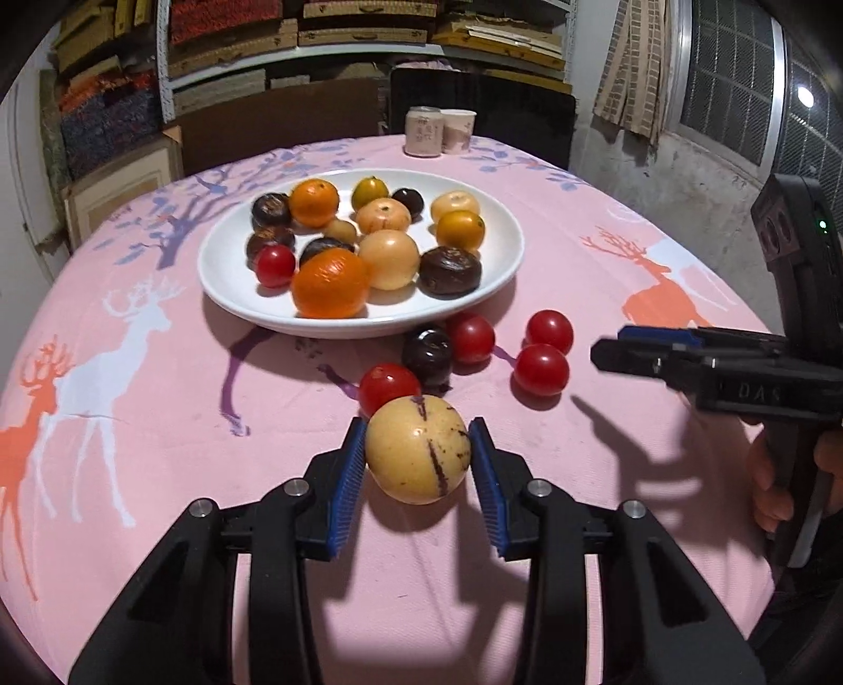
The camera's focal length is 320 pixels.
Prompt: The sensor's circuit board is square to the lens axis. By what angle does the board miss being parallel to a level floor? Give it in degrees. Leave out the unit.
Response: 43

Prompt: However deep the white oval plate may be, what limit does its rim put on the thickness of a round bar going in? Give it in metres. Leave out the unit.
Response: 0.241

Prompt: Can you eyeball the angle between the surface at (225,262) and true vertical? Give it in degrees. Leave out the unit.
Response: 43

